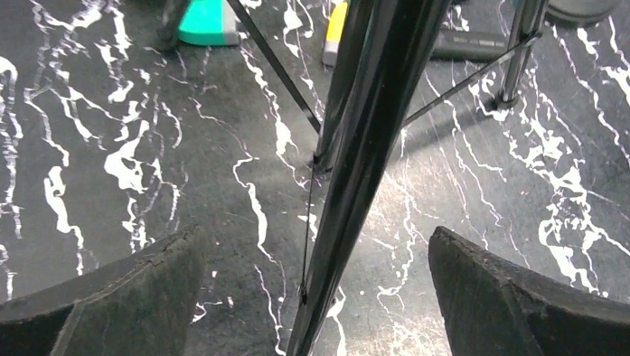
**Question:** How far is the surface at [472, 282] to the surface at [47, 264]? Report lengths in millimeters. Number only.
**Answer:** 303

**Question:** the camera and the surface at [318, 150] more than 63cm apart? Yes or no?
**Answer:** No.

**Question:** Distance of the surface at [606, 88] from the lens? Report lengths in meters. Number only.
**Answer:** 0.352

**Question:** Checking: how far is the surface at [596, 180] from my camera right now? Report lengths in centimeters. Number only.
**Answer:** 33.0

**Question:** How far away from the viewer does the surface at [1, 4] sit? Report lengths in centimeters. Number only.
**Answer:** 33.3

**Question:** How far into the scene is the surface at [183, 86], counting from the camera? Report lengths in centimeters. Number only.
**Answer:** 32.6

